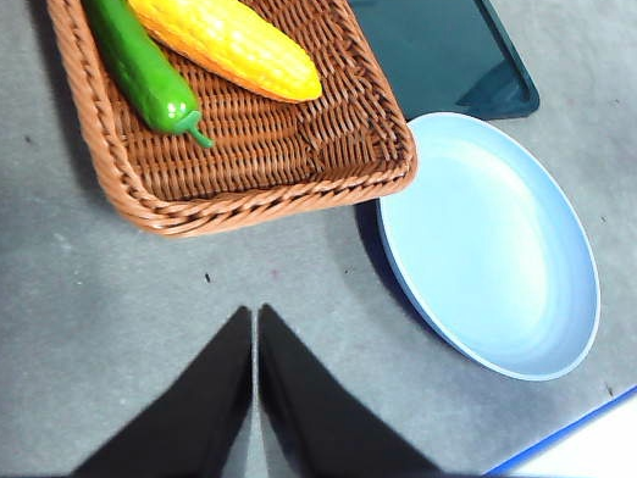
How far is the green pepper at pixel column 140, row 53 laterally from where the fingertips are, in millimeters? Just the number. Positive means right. -65
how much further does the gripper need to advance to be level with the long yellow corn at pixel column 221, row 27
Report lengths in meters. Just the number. 0.236
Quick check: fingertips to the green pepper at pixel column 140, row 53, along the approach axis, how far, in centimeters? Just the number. 21.0
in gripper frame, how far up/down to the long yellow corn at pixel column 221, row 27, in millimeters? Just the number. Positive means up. 45
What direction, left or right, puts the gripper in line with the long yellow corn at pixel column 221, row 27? left
